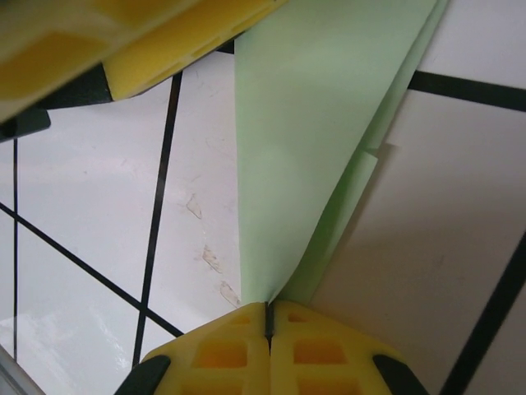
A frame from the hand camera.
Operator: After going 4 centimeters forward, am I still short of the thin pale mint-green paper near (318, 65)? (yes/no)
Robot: no
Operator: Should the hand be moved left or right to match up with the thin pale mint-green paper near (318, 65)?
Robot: right
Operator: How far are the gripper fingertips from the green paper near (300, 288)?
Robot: around 1.3 centimeters
